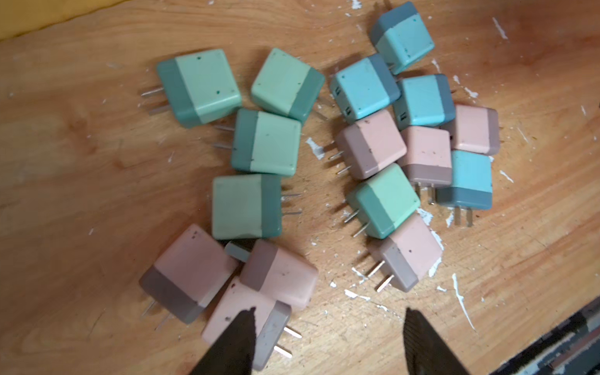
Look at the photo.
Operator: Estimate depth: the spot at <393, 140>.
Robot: Approximately 19.6 cm.
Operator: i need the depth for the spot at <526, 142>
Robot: Approximately 25.3 cm.
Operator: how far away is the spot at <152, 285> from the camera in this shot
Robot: It's roughly 17.9 cm from the lens.
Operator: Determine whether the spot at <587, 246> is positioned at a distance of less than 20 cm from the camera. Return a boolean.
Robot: False
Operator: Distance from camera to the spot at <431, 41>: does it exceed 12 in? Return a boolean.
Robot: False
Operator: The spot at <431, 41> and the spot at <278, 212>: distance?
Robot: ~18.8 cm
